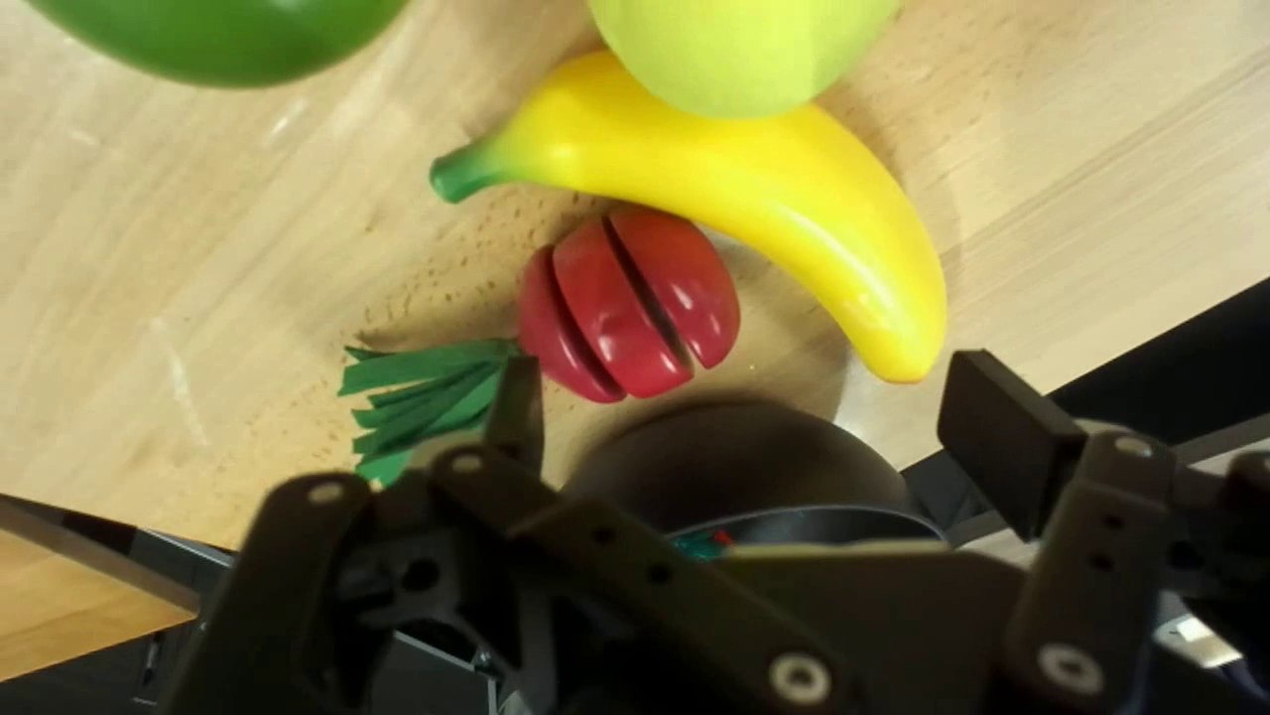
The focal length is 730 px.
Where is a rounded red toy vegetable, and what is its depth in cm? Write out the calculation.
Pixel: (628, 294)
Edge pixels: (578, 228), (670, 388)
Size in pixels = sqrt((670 - 578)^2 + (388 - 228)^2) = 185 px
Physical size: about 4.9 cm
Depth = focal length * physical size / size in pixels = 730 * 4.9 / 185 = 19.3 cm
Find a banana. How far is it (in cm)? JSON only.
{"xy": [778, 180], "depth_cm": 16.6}
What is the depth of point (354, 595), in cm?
9.6
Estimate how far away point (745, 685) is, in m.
0.066
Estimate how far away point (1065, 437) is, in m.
0.119
